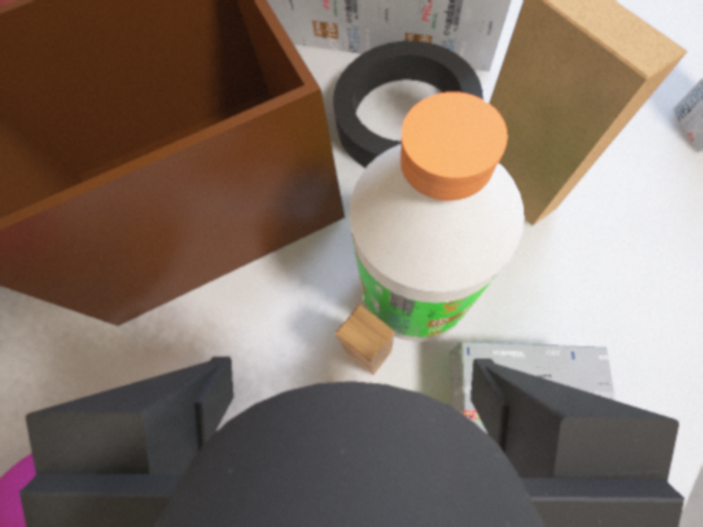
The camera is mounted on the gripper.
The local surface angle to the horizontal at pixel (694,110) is 90 degrees.
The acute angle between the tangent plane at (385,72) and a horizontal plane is 90 degrees.
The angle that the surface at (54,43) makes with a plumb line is 0 degrees.
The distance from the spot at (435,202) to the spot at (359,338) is 3.2 in.
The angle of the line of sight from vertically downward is 21 degrees.
